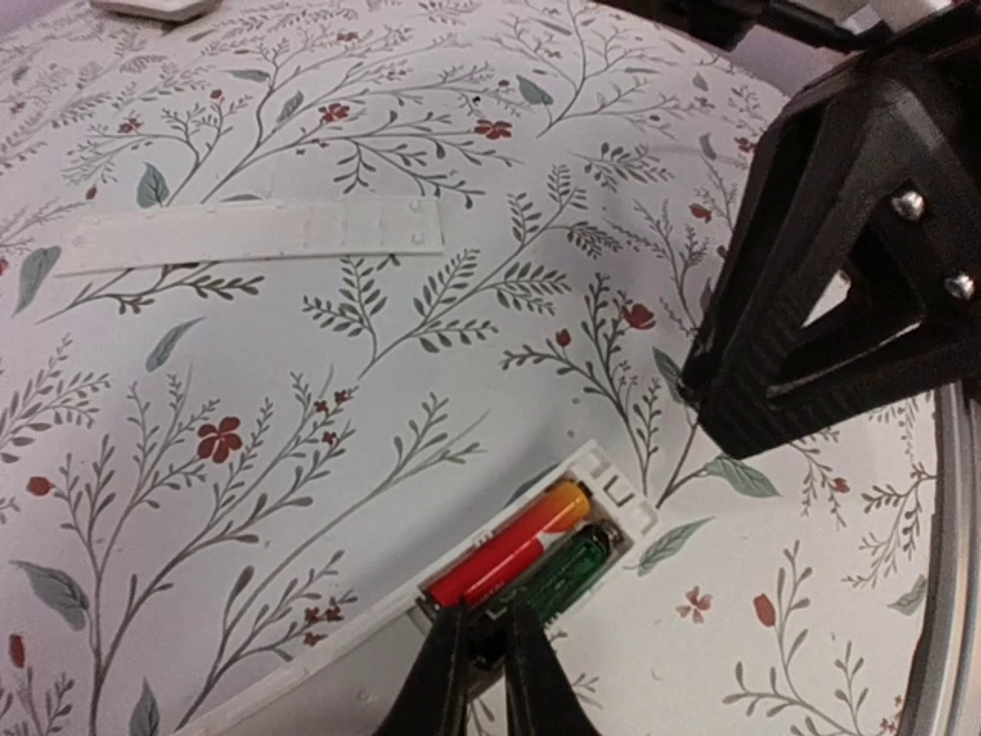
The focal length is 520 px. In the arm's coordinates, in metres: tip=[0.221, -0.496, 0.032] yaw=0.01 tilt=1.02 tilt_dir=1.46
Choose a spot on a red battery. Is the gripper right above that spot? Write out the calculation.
Red battery: at (512, 551)
Where the gripper would land: (483, 627)
Offset right in the image: about 0.007 m
Offset up in the image: about 0.017 m
Image right, in the arm's axes = (cos(yaw), sin(yaw)) = (cos(0.01), sin(0.01)) = (1.000, 0.010)
Image up, in the arm's axes = (-sin(yaw), cos(yaw)) = (-0.010, 1.000)
Move = offset right * image right + offset up * image up = 0.007 * (1.000, 0.010) + 0.017 * (-0.010, 1.000) = (0.007, 0.017) m
New position = tip + move = (0.221, -0.496) + (0.007, 0.017) = (0.228, -0.479) m
Distance to move = sqrt(0.007^2 + 0.017^2) = 0.018 m
Lined up (within 0.02 m)? 0.018 < 0.02, so yes
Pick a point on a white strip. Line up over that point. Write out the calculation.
White strip: at (356, 226)
Where the gripper would land: (483, 627)
Offset right in the image: about -0.043 m
Offset up in the image: about 0.130 m
Image right, in the arm's axes = (cos(yaw), sin(yaw)) = (cos(0.01), sin(0.01)) = (1.000, 0.010)
Image up, in the arm's axes = (-sin(yaw), cos(yaw)) = (-0.010, 1.000)
Move = offset right * image right + offset up * image up = -0.043 * (1.000, 0.010) + 0.130 * (-0.010, 1.000) = (-0.044, 0.130) m
New position = tip + move = (0.221, -0.496) + (-0.044, 0.130) = (0.177, -0.366) m
Distance to move = sqrt((-0.044)^2 + 0.130^2) = 0.137 m
Lined up to begin with (within 0.02 m)? 0.137 >= 0.02, so no
